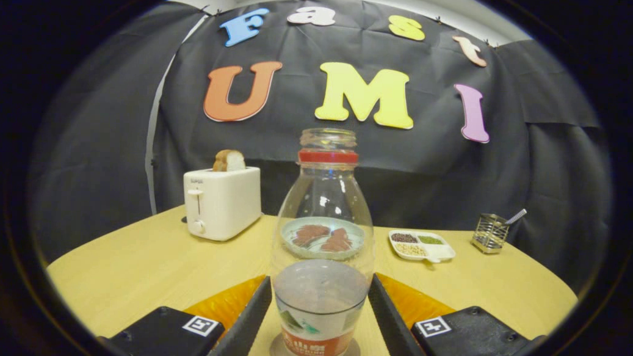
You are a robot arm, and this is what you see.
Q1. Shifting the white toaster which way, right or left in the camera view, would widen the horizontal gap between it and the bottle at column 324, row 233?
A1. left

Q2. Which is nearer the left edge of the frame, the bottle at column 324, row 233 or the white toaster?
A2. the white toaster

